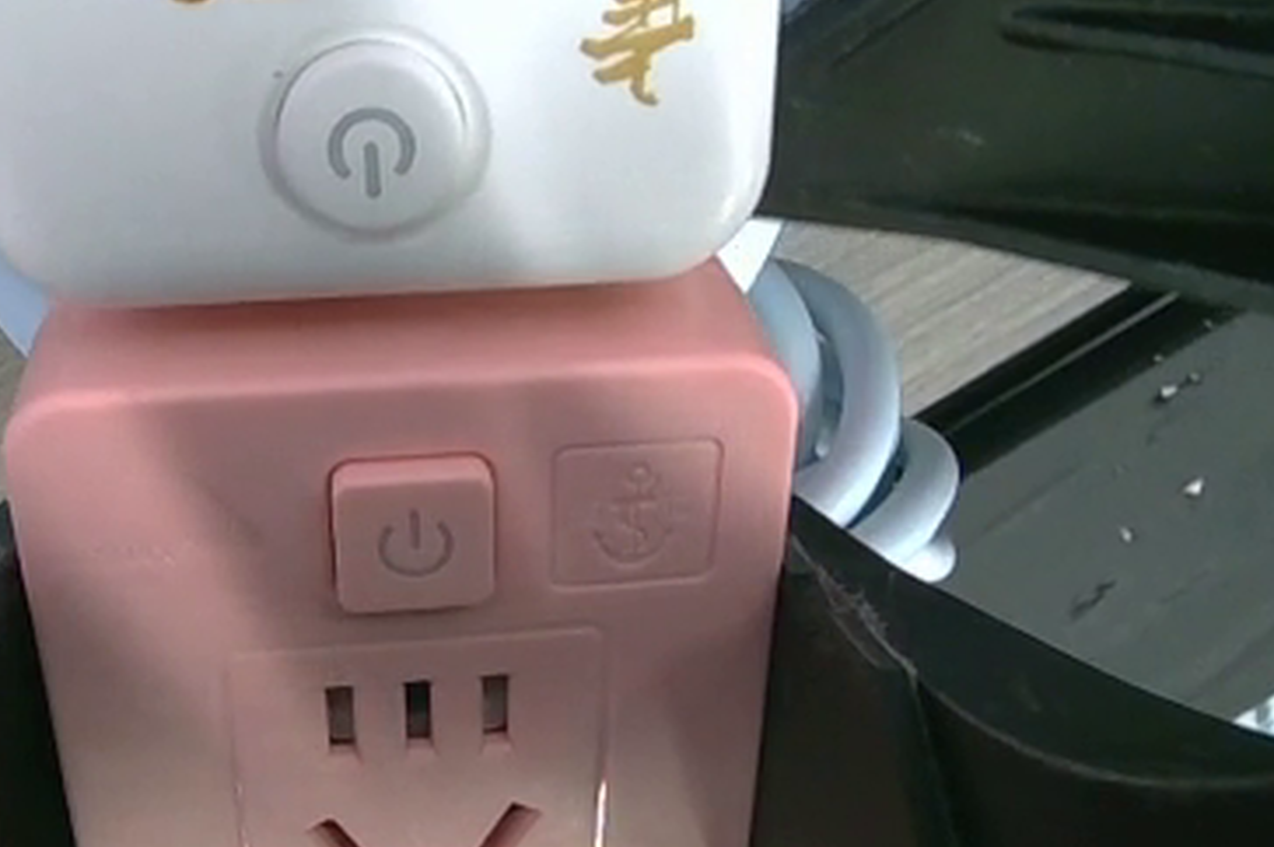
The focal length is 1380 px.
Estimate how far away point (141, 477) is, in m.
0.10
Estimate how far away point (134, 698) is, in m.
0.11
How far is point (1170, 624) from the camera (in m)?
0.30
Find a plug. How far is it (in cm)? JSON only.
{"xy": [404, 575], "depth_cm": 10.1}
